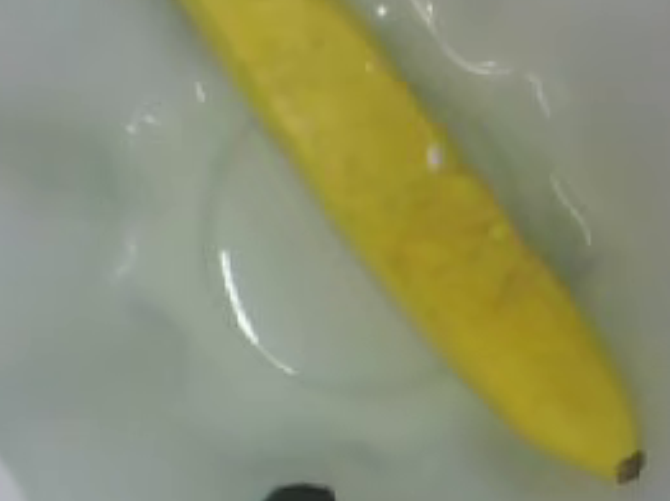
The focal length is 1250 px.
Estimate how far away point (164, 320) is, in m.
0.35
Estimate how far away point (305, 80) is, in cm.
31.9
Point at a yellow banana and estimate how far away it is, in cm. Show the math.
Pixel: (428, 228)
Edges: (312, 190), (421, 109)
Span in pixels = √((421 − 312)² + (190 − 109)²) = 136 px
Real span ≈ 3.5 cm
Distance = focal length × real span ÷ span in pixels = 1250 × 3.5 ÷ 136 = 32.2 cm
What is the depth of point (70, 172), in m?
0.33
